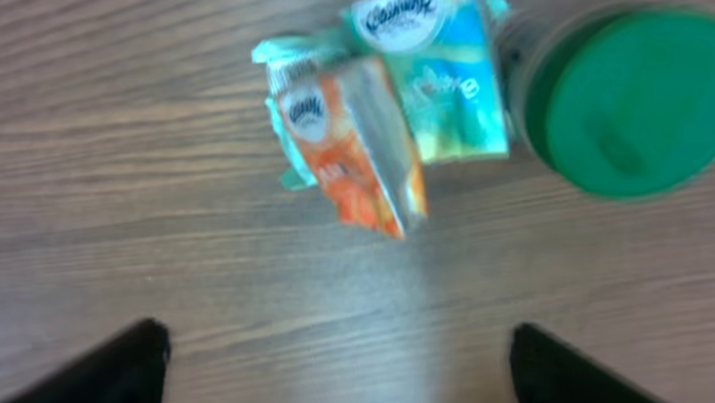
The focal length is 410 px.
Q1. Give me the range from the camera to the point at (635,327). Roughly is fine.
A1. Looks like 0.28 m.

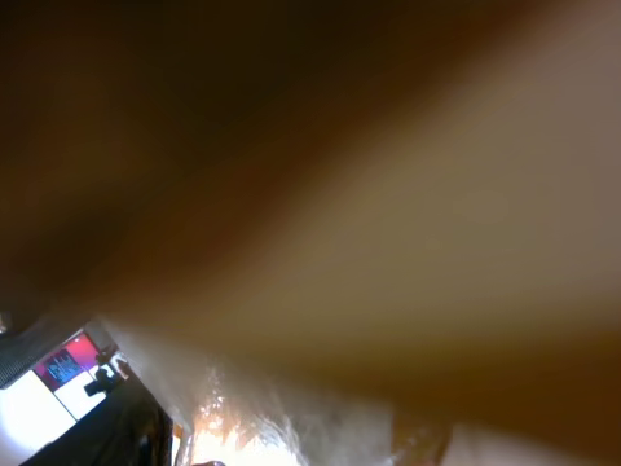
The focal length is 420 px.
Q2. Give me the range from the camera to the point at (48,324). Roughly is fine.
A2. Looks like 0.11 m.

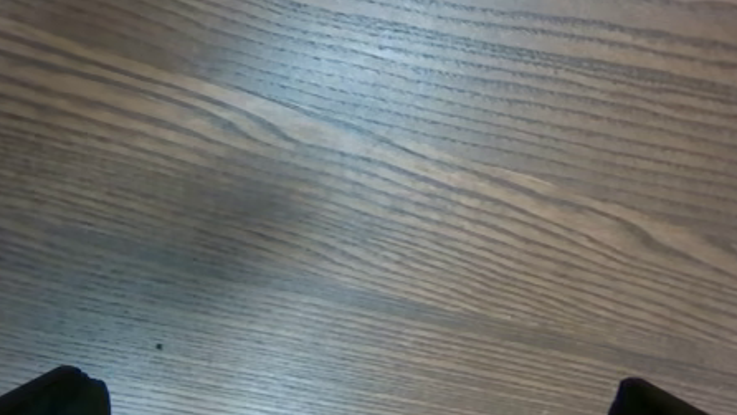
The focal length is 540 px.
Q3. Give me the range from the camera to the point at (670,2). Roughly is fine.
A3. Looks like 0.25 m.

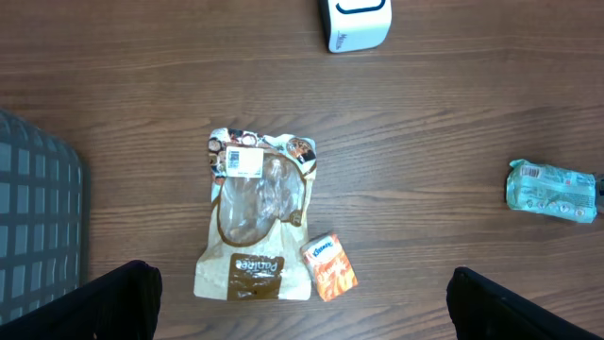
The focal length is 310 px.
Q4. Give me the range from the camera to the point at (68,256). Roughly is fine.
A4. Looks like 0.36 m.

